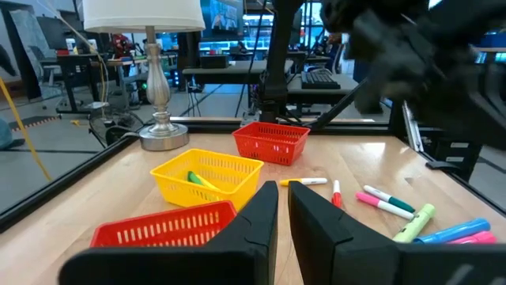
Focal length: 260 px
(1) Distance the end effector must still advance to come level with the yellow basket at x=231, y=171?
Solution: 32.2 centimetres.
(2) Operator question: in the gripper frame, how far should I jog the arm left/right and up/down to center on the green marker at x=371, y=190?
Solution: 18.9 centimetres to the right; 16.7 centimetres down.
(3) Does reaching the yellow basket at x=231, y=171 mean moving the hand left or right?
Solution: Left.
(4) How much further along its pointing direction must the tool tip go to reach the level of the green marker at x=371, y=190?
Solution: 28.9 centimetres.
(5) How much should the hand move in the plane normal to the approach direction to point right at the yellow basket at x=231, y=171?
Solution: 5.4 centimetres to the left; 14.7 centimetres down.
